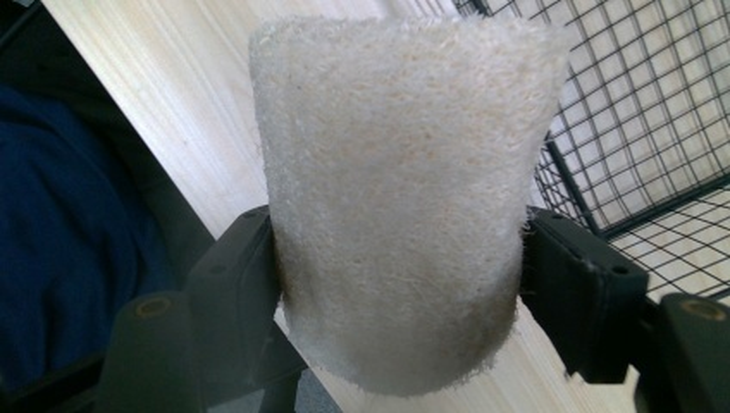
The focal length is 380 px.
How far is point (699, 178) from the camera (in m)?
0.215
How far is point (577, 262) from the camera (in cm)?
7.3
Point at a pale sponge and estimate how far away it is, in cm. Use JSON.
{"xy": [407, 105], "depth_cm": 5.7}
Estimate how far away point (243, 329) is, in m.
0.070
